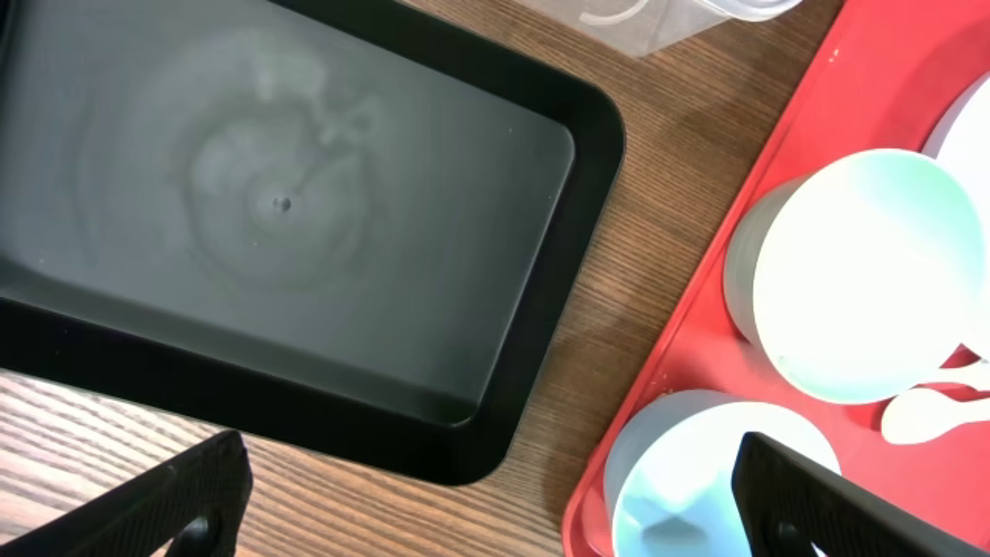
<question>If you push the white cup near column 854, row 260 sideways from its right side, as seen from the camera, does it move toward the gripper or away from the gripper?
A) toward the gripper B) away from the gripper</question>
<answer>A) toward the gripper</answer>
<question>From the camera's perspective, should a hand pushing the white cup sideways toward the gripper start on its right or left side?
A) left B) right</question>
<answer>B) right</answer>
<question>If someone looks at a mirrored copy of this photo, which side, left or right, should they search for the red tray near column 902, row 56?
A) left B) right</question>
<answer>A) left</answer>
